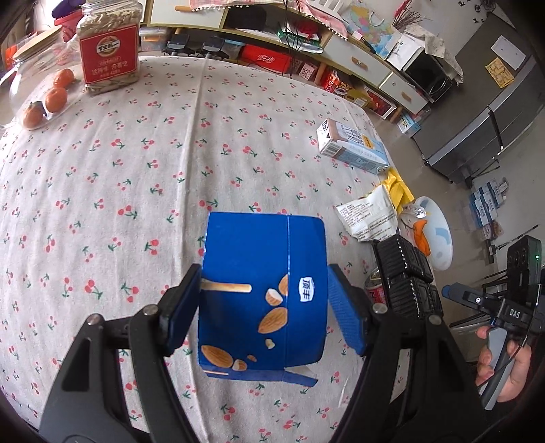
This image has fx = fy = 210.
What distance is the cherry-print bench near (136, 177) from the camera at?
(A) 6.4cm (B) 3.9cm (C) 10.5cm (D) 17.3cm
D
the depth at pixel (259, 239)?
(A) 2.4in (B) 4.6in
B
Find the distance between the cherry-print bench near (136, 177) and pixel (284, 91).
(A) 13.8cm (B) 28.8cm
B
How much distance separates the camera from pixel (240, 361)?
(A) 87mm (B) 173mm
A
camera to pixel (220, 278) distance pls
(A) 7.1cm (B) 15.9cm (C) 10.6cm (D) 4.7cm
C
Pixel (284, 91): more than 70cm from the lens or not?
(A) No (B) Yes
A
